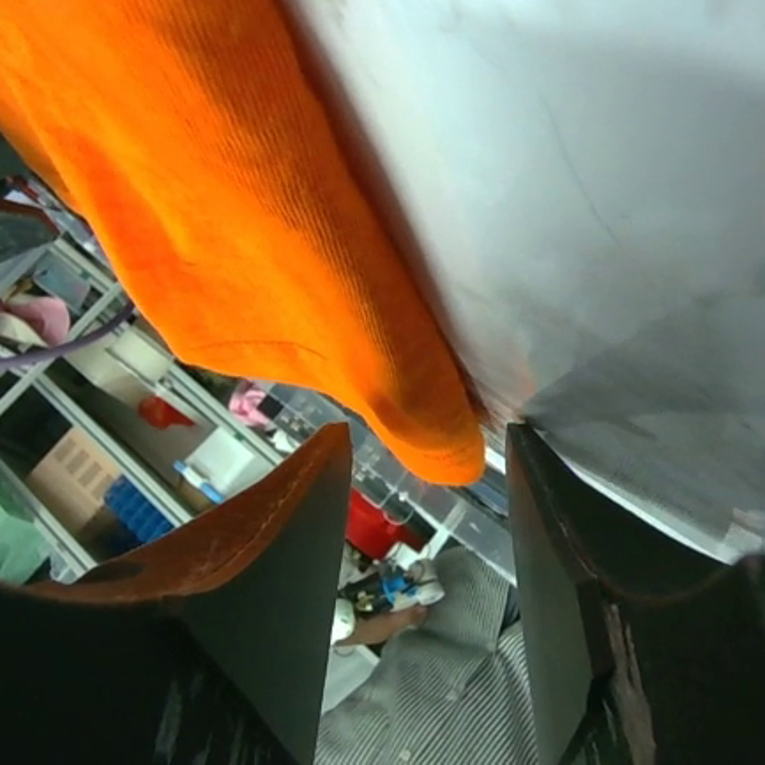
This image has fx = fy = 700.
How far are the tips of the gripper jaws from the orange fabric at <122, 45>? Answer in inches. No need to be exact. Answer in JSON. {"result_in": 4}
